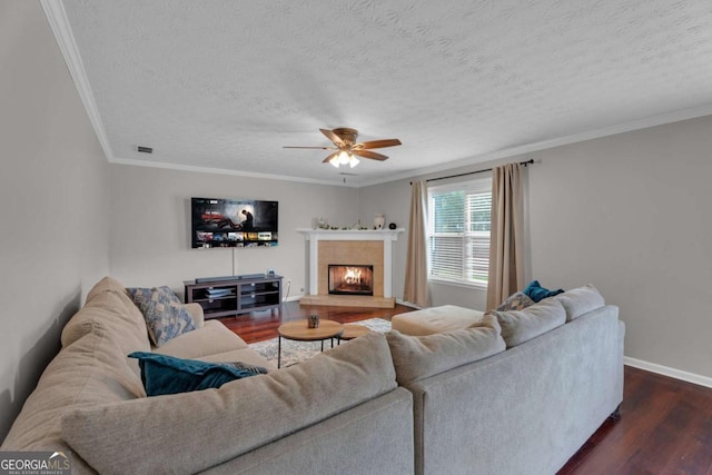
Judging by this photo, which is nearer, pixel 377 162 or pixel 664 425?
pixel 664 425

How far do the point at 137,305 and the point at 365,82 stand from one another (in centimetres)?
239

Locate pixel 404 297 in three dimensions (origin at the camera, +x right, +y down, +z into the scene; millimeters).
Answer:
(850, 1055, 5707)

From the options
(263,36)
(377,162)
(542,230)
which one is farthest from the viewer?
(377,162)

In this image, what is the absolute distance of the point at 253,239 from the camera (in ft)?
18.1

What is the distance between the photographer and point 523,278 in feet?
13.1

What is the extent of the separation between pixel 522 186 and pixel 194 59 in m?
3.71

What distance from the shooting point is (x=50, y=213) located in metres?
1.58

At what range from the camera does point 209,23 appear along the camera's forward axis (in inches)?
65.6

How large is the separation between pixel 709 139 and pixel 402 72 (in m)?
2.80

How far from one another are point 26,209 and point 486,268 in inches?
182

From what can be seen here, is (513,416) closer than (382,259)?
Yes

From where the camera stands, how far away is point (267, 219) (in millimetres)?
5641

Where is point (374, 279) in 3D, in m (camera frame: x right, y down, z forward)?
(0.33, 0.77, 5.92)

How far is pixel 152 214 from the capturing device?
4.77 meters

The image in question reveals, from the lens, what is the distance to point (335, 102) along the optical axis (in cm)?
263

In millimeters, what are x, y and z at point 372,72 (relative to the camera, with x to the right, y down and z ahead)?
(107, -1093, 2158)

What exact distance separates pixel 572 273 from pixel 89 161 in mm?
4891

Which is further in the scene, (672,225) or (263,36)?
(672,225)

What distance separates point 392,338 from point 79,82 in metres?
2.59

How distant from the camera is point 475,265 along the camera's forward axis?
15.6ft

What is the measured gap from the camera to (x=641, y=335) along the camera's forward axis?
3.18 m

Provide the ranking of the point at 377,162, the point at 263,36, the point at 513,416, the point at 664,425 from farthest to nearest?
1. the point at 377,162
2. the point at 664,425
3. the point at 263,36
4. the point at 513,416
